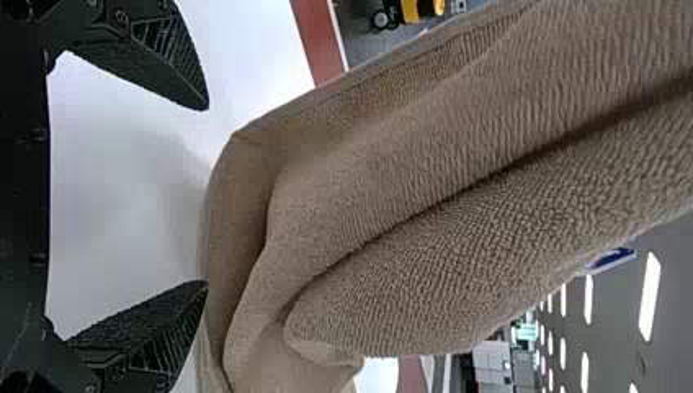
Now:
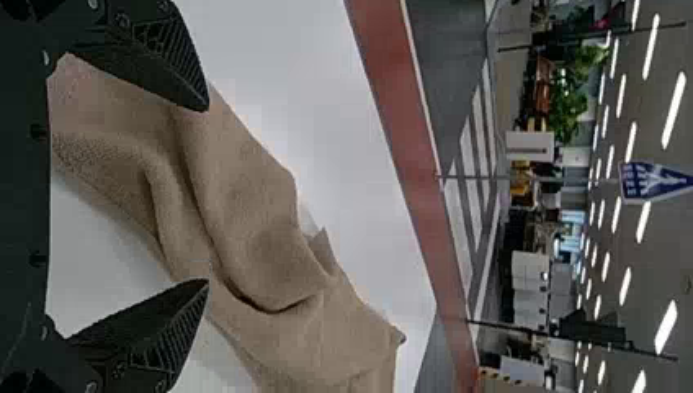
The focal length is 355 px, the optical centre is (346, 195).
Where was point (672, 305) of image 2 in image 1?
[632, 388]
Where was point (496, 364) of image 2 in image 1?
out of view
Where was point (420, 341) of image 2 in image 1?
out of view
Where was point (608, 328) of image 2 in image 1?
out of view
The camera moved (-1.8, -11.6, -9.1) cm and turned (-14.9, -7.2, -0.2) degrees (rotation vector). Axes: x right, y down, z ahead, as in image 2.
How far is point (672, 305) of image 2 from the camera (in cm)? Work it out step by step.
In image 1: (632, 388)
Lens distortion: small
Corrected for the turn = (632, 388) rotated by (14.9, 7.2, 0.2) degrees = (677, 296)
Disparity in y = 296 - 305 = -9 px, too small to triangulate
Depth by eye ≈ 522.7 cm
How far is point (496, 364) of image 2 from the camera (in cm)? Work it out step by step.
In image 1: out of view, so can't triangulate
Depth by eye ≈ 656.3 cm
